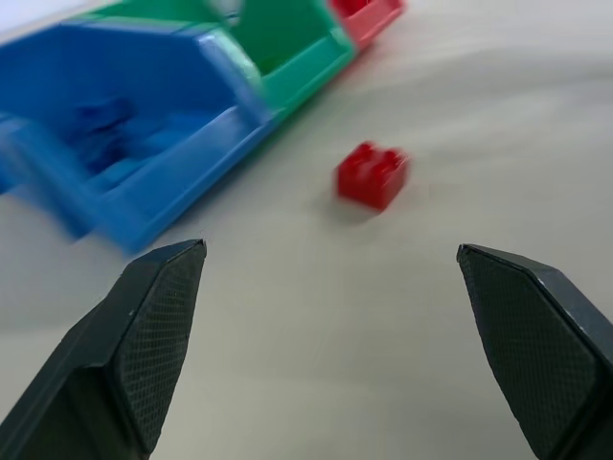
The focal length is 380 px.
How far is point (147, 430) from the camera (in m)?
0.066
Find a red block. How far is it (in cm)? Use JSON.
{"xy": [371, 176], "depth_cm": 20.5}
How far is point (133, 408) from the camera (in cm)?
6.1
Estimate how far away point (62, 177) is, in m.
0.170
